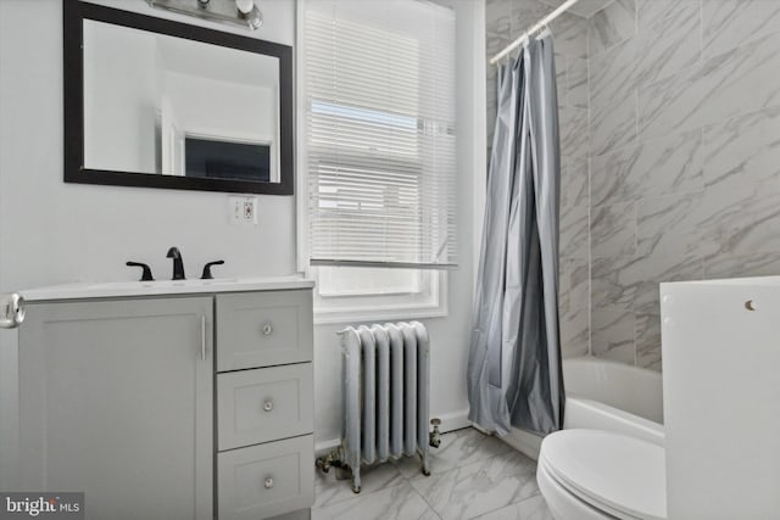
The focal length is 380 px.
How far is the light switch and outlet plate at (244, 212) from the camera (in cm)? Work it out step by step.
Edges: (229, 210), (257, 210)
True span ≈ 12.9 cm
Span in the image = 257 - 229 = 28 px
Depth = focal length × true span / span in the image = 380 × 12.9 / 28 = 175.1 cm
